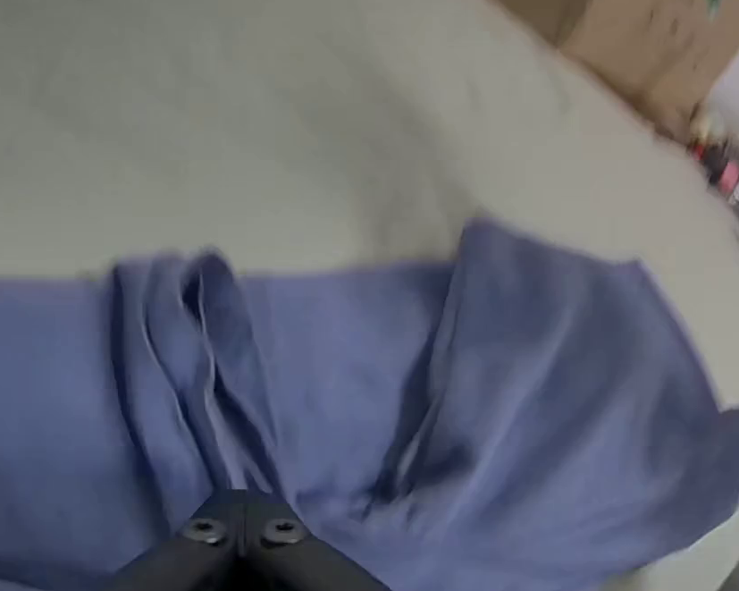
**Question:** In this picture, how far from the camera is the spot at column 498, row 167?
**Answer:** 364 mm

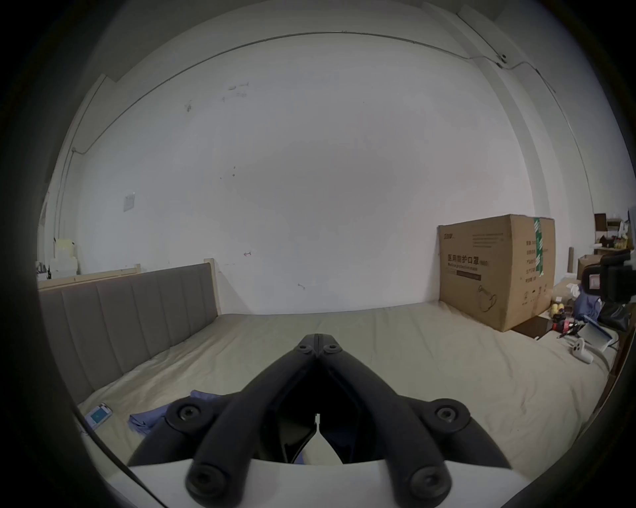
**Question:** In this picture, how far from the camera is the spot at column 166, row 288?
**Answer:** 684 mm

